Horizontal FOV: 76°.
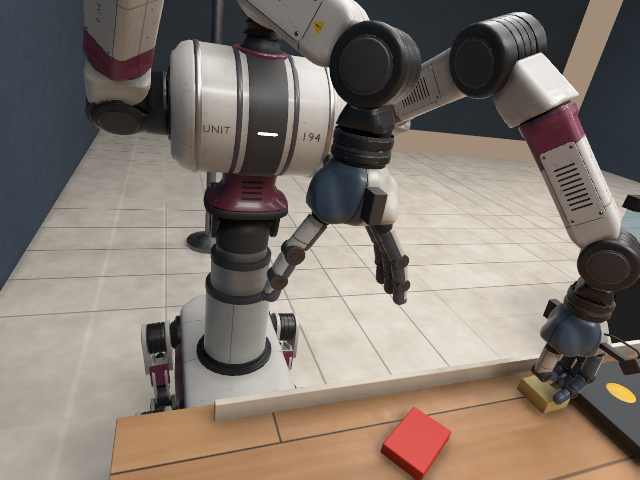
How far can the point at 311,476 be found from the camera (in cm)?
49.6

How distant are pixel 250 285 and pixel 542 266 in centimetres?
308.7

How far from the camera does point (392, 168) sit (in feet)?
18.340

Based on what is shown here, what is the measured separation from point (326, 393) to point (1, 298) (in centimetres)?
209.6

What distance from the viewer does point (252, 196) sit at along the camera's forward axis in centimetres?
85.1

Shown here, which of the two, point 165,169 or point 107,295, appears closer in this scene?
point 107,295

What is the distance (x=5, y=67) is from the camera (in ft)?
6.982

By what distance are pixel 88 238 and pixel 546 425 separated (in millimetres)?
2745

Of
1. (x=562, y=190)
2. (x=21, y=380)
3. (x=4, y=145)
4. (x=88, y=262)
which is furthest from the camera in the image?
(x=88, y=262)

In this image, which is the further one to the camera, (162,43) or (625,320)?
(162,43)

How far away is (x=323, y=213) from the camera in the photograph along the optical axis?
0.396 metres

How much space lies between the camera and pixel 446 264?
121.48 inches

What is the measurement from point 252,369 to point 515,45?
2.872ft

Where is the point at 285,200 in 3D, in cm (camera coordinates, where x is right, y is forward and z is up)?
(-7.7, 91.3, 8.8)

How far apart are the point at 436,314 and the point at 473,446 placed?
1934 mm

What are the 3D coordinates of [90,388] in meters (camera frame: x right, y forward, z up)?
(-0.894, 1.592, -0.579)

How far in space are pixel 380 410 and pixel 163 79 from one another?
64.2 centimetres

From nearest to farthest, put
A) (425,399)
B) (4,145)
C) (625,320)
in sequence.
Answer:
1. (425,399)
2. (625,320)
3. (4,145)

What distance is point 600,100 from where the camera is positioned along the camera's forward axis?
26.421 feet

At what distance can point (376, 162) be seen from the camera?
383mm

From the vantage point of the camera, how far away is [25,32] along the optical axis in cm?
243.6

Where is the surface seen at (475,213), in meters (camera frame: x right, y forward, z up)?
(1.646, 4.326, 0.281)

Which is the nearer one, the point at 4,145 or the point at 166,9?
the point at 4,145
